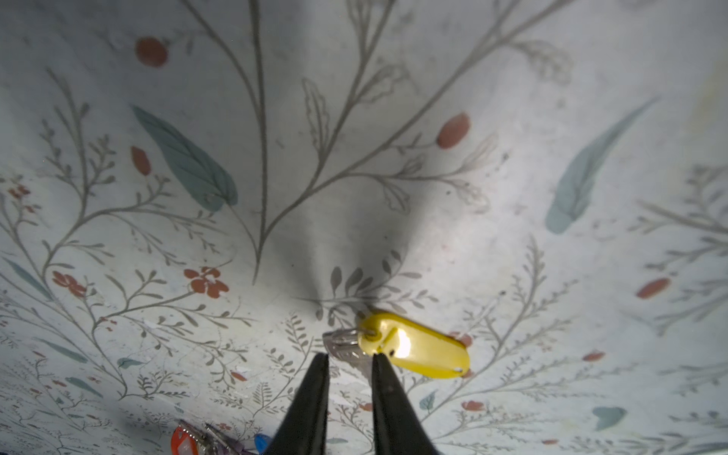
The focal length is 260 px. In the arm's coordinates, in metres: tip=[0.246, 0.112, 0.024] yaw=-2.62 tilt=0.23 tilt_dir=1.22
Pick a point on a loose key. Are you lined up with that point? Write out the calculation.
Loose key: pixel (342, 349)
Going straight down, the gripper lands at: (354, 331)
Error right in the picture ≈ -0.005 m
Error up in the picture ≈ -0.017 m
Picture right, in the arm's axes = (cos(yaw), sin(yaw)) = (cos(-2.62), sin(-2.62)) = (-0.867, -0.498)
Picture up, in the arm's axes = (-sin(yaw), cos(yaw)) = (0.498, -0.867)
Move = error right × picture right + error up × picture up = -0.005 × (-0.867, -0.498) + (-0.017) × (0.498, -0.867) = (-0.004, 0.017) m
New position = tip + move = (0.246, 0.112) + (-0.004, 0.017) = (0.242, 0.129) m
Length of the move = √((-0.004)² + 0.017²) = 0.017 m
Lined up (within 0.02 m)? 0.017 < 0.02, so yes
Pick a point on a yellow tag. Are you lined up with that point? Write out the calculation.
Yellow tag: pixel (406, 346)
Going straight down, the gripper lands at: (354, 331)
Error right in the picture ≈ 0.022 m
Error up in the picture ≈ -0.002 m
Picture right, in the arm's axes = (cos(yaw), sin(yaw)) = (cos(-2.62), sin(-2.62)) = (-0.867, -0.498)
Picture up, in the arm's axes = (-sin(yaw), cos(yaw)) = (0.498, -0.867)
Move = error right × picture right + error up × picture up = 0.022 × (-0.867, -0.498) + (-0.002) × (0.498, -0.867) = (-0.020, -0.009) m
New position = tip + move = (0.246, 0.112) + (-0.020, -0.009) = (0.226, 0.103) m
Length of the move = √((-0.020)² + (-0.009)²) = 0.022 m
Lined up (within 0.02 m)? 0.022 ≥ 0.02, so no
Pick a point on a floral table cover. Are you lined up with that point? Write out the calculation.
Floral table cover: pixel (393, 59)
Going straight down, the gripper lands at: (354, 331)
Error right in the picture ≈ 0.008 m
Error up in the picture ≈ 0.091 m
Picture right, in the arm's axes = (cos(yaw), sin(yaw)) = (cos(-2.62), sin(-2.62)) = (-0.867, -0.498)
Picture up, in the arm's axes = (-sin(yaw), cos(yaw)) = (0.498, -0.867)
Move = error right × picture right + error up × picture up = 0.008 × (-0.867, -0.498) + 0.091 × (0.498, -0.867) = (0.038, -0.083) m
New position = tip + move = (0.246, 0.112) + (0.038, -0.083) = (0.284, 0.029) m
Length of the move = √(0.038² + (-0.083)²) = 0.091 m
Lined up (within 0.02 m)? 0.091 ≥ 0.02, so no
